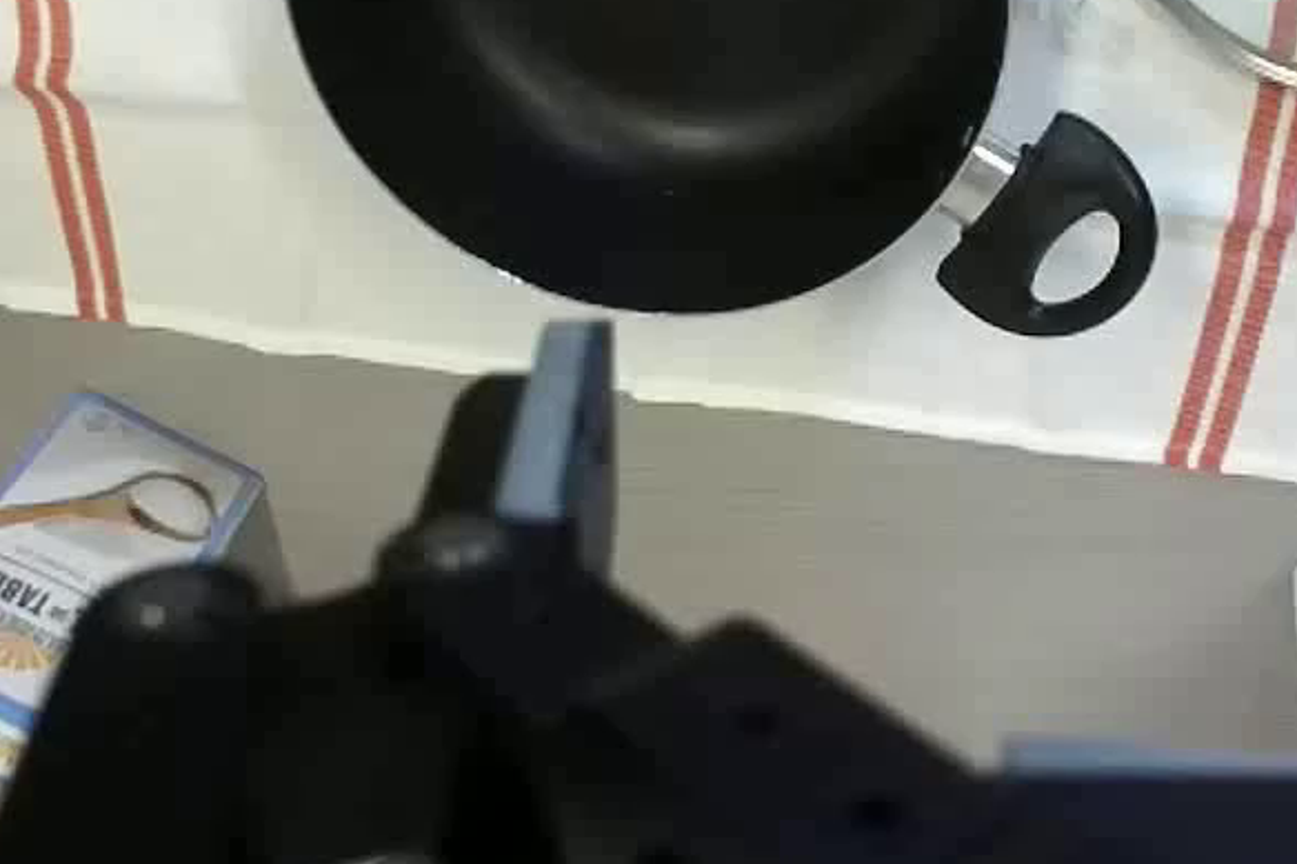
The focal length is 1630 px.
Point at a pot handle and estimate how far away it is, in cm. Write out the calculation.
Pixel: (1064, 183)
Opposite edges: (982, 206), (1153, 256)
Apparent span = sqrt((1153 - 982)^2 + (256 - 206)^2) = 178 px
Physical span ≈ 6.1 cm
Distance = focal length * physical span / apparent span = 1630 * 6.1 / 178 = 55.9 cm
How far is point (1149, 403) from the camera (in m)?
0.72
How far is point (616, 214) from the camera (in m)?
0.65
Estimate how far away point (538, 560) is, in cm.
11.4
